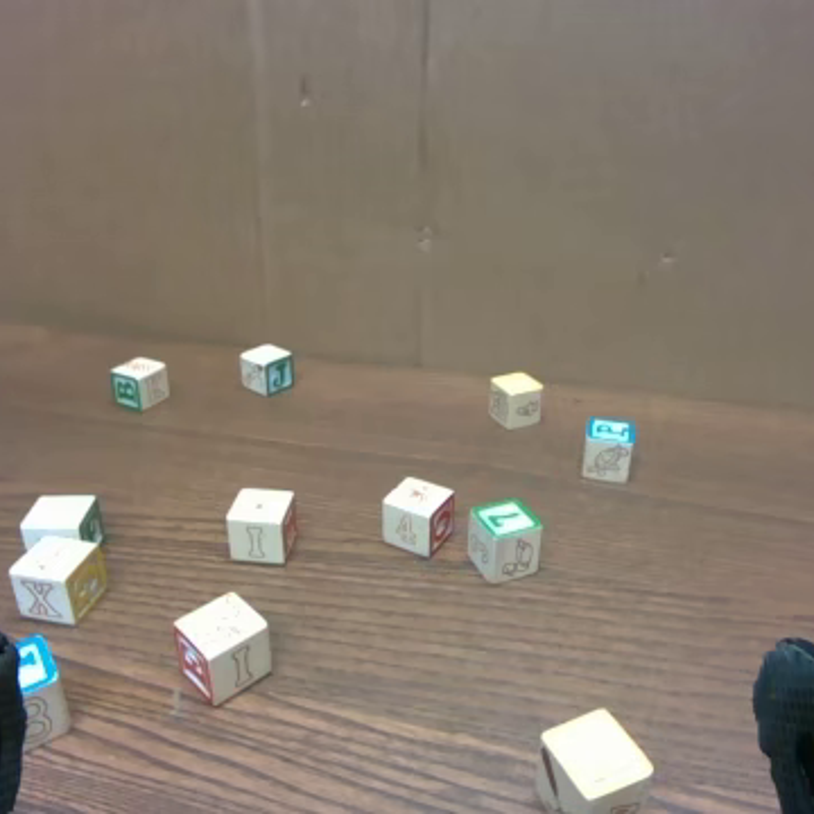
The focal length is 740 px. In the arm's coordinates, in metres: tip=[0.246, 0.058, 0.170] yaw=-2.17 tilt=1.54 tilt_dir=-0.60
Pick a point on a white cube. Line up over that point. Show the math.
White cube: pixel (224, 652)
Where the gripper would land: below the image
Offset right in the image ≈ -0.077 m
Offset up in the image ≈ 0.158 m
Image right, in the arm's axes = (cos(yaw), sin(yaw)) = (cos(-2.17), sin(-2.17)) = (-0.564, -0.826)
Image up, in the arm's axes = (-sin(yaw), cos(yaw)) = (0.826, -0.564)
Move = offset right × image right + offset up × image up = -0.077 × (-0.564, -0.826) + 0.158 × (0.826, -0.564) = (0.174, -0.026) m
Goal = tip + move = (0.246, 0.058) + (0.174, -0.026) = (0.420, 0.032) m
Length of the move = √(0.174² + (-0.026)²) = 0.176 m
Lined up already (within 0.02 m)? 0.176 ≥ 0.02, so no
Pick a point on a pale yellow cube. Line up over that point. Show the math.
Pale yellow cube: pixel (516, 392)
Where the gripper would land: below the image
Offset right in the image ≈ 0.076 m
Offset up in the image ≈ 0.409 m
Image right, in the arm's axes = (cos(yaw), sin(yaw)) = (cos(-2.17), sin(-2.17)) = (-0.564, -0.826)
Image up, in the arm's axes = (-sin(yaw), cos(yaw)) = (0.826, -0.564)
Move = offset right × image right + offset up × image up = 0.076 × (-0.564, -0.826) + 0.409 × (0.826, -0.564) = (0.295, -0.293) m
Goal = tip + move = (0.246, 0.058) + (0.295, -0.293) = (0.541, -0.235) m
Length of the move = √(0.295² + (-0.293)²) = 0.416 m
Lined up already (within 0.02 m)? 0.416 ≥ 0.02, so no
